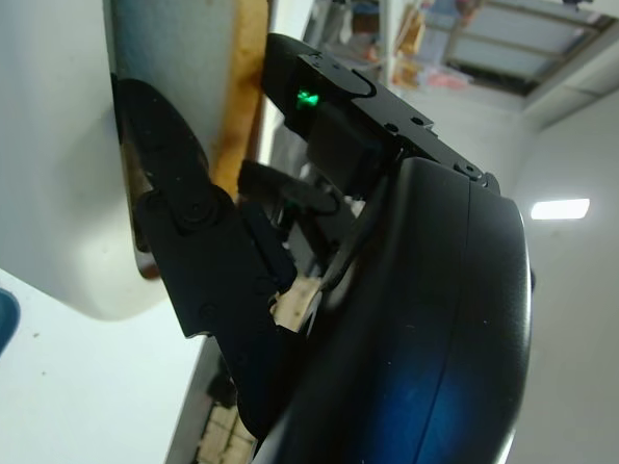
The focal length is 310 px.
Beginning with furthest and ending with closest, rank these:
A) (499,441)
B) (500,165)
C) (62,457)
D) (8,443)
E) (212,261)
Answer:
1. (500,165)
2. (62,457)
3. (8,443)
4. (212,261)
5. (499,441)

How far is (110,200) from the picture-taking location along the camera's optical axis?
9.2 centimetres

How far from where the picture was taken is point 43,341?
11.16 inches

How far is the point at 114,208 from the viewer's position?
9.5cm

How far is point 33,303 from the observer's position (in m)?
0.26

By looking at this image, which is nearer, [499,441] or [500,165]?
[499,441]

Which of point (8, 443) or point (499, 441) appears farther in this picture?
point (8, 443)

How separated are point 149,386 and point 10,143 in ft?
1.74

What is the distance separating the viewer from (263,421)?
0.07m

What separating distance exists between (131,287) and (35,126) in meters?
0.06

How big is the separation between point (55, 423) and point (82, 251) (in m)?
0.37

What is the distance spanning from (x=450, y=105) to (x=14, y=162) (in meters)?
4.80

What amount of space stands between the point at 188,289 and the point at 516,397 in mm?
68

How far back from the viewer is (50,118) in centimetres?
7.2

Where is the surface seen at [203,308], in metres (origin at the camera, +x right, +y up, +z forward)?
(-0.024, -0.017, 0.071)

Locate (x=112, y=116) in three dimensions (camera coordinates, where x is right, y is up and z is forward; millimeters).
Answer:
(-52, 31, 83)

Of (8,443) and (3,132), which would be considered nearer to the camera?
(3,132)

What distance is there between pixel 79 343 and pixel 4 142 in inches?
13.01

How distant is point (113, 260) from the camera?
0.10 m

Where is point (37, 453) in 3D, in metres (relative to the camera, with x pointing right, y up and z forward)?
(-0.281, -0.229, 0.312)

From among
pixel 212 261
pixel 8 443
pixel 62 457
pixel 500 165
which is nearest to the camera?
pixel 212 261

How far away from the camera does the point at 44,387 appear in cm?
29.8

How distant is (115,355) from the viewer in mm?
389
